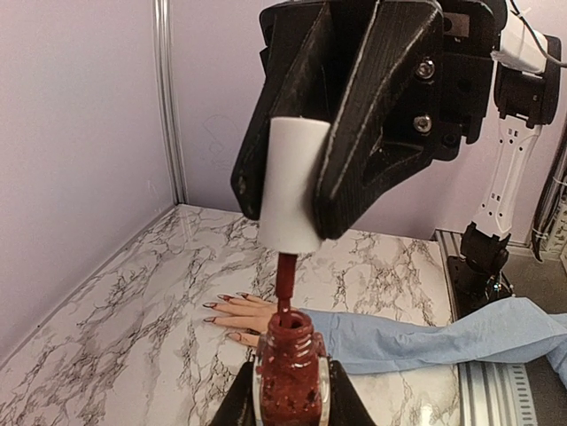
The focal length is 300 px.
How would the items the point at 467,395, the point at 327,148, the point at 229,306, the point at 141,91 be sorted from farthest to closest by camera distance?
the point at 141,91, the point at 229,306, the point at 467,395, the point at 327,148

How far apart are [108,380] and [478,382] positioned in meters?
0.550

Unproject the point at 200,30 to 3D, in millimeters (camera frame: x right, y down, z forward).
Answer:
(-219, -462, 617)

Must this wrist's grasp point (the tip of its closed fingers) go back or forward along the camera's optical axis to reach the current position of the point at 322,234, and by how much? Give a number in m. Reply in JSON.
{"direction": "back", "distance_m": 0.023}

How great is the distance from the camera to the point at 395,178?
9.5 cm

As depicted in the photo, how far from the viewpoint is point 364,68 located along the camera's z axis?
68mm

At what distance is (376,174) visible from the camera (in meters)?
0.085

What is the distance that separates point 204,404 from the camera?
1.090 feet

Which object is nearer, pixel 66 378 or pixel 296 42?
pixel 296 42

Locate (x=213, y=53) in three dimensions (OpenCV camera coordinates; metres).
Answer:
(-0.187, -0.403, 0.641)

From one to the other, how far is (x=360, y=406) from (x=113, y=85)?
726 mm

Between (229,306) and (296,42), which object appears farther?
(229,306)

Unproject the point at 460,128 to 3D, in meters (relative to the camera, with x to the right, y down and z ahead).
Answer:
(0.072, -0.038, 0.108)

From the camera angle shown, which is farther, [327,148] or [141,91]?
[141,91]

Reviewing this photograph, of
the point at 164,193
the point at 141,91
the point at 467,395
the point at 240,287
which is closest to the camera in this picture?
the point at 467,395

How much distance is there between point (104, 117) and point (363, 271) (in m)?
0.644

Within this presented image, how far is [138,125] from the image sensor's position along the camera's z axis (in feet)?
2.157

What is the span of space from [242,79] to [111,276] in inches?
21.09

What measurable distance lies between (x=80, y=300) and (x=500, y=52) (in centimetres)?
75.5

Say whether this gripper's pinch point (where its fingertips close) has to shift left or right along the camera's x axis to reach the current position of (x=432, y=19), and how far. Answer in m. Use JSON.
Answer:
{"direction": "right", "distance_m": 0.043}

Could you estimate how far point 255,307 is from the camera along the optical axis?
0.455 m

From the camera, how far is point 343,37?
86 millimetres

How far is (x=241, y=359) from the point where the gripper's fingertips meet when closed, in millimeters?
349

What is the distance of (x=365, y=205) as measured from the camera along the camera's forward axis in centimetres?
8.0

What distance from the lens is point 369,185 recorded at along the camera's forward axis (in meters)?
0.080

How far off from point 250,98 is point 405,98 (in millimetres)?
646

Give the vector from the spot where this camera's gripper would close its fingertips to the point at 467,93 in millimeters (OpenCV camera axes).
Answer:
(73, -105, 9)
